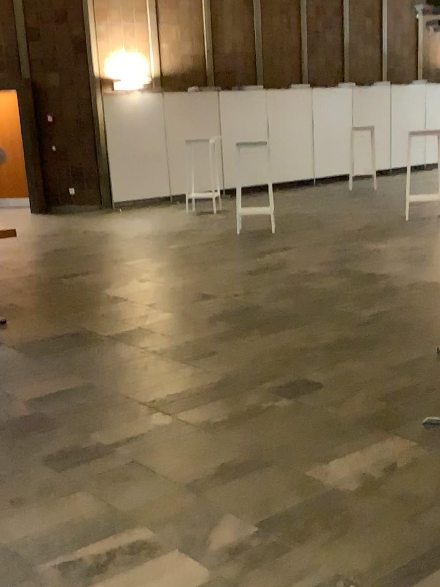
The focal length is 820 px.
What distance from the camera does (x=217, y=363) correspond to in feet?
16.2

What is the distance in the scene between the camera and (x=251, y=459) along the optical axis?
12.0ft

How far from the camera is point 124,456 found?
3788 millimetres

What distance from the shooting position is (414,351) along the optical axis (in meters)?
4.90

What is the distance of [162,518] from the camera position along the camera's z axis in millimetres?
3191

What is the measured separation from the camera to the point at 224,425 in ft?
13.3

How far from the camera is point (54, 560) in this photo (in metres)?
2.91

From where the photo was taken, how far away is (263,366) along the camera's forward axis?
4837 millimetres

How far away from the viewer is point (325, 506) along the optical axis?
320cm
